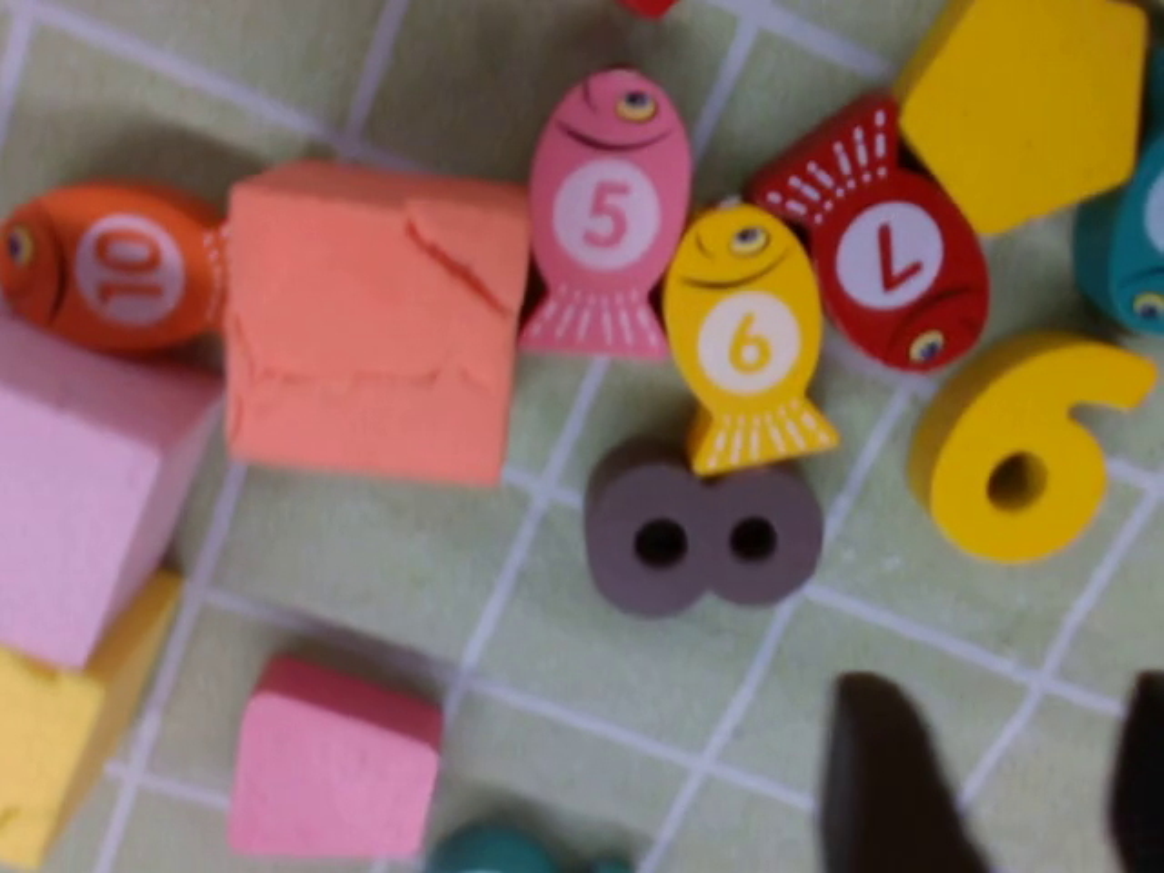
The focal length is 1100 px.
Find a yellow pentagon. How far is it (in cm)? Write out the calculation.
Pixel: (1028, 100)
Edges: (901, 117), (1139, 117)
Apparent size = 1139 - 901 = 238 px
True size ≈ 3.4 cm
Depth = focal length · true size / apparent size = 1100 · 3.4 / 238 = 15.7 cm
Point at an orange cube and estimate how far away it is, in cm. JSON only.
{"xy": [366, 319], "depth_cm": 14.1}
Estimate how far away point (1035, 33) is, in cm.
15.5
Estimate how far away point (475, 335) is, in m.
0.142
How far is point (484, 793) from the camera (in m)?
0.209
